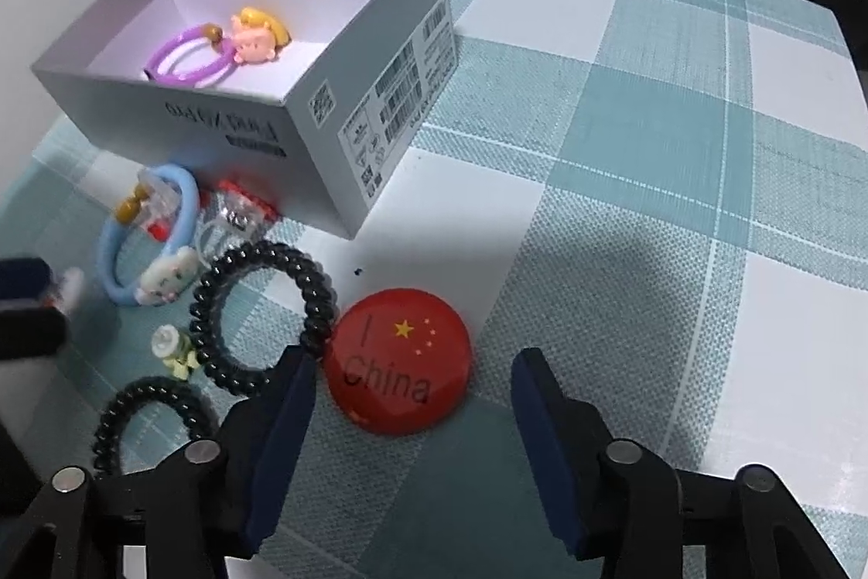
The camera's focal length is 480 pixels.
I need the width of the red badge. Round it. 4cm.
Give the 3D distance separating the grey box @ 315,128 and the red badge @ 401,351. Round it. 6cm.
